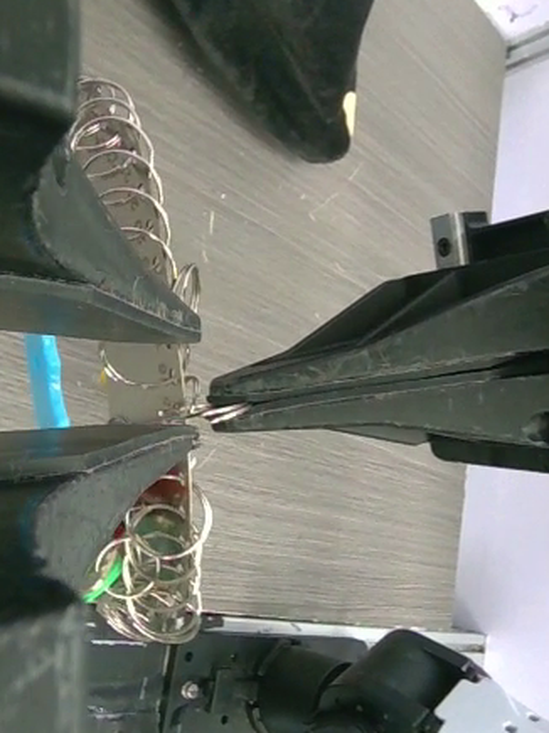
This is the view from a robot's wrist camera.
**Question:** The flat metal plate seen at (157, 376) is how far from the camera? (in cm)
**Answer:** Approximately 17.0 cm

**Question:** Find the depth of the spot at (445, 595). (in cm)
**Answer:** Approximately 65.1 cm

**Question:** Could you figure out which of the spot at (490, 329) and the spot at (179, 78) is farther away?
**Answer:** The spot at (179, 78)

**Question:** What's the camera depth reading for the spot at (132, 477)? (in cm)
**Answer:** Approximately 10.1 cm

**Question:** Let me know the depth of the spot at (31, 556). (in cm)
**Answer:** Approximately 4.3 cm

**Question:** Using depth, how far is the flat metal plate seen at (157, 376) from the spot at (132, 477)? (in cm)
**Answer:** Approximately 7.1 cm

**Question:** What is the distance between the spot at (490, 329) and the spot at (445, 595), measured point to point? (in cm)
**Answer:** Approximately 56.6 cm

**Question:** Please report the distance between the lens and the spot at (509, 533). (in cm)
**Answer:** Approximately 70.8 cm

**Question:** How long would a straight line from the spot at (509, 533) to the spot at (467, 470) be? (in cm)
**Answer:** Approximately 8.5 cm

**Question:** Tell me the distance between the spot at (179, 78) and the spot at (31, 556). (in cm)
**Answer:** Approximately 47.7 cm

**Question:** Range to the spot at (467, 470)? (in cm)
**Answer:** Approximately 76.0 cm

